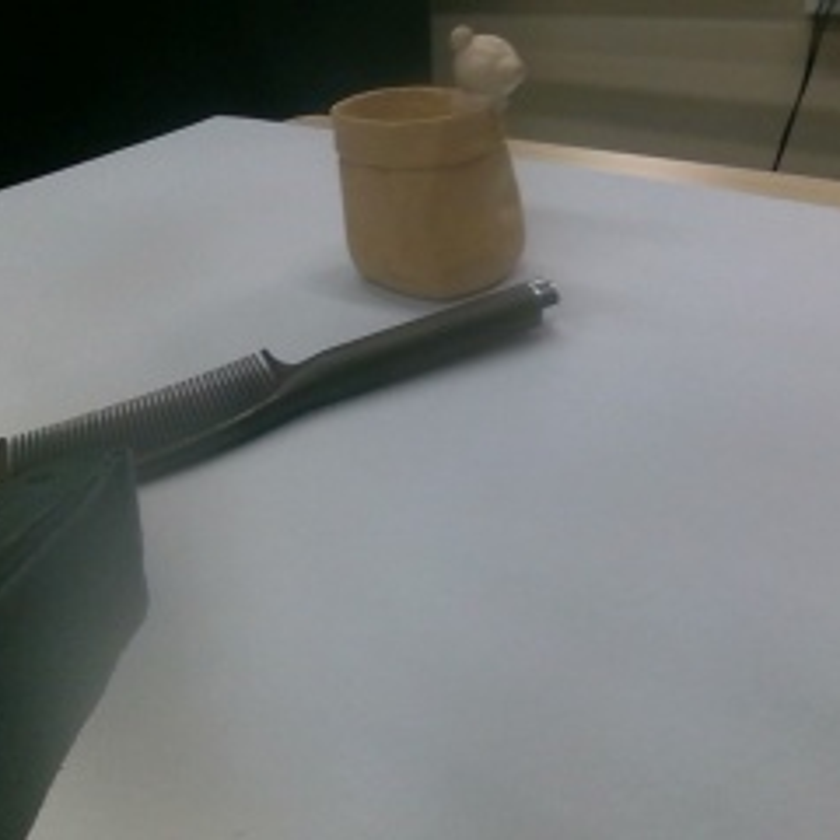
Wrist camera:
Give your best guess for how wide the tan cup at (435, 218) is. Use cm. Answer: 7.4 cm, roughly.
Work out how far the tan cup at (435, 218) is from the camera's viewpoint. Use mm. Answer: I'd say 320 mm.
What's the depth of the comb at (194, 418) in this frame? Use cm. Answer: 27.4 cm.
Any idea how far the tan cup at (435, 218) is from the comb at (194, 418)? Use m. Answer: Looks like 0.130 m.
